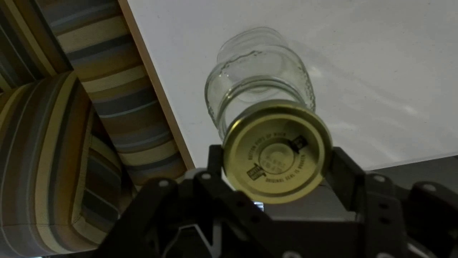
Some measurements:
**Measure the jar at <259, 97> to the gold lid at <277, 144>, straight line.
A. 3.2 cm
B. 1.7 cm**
A

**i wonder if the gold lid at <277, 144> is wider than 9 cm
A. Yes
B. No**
B

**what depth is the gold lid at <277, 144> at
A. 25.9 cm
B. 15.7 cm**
B

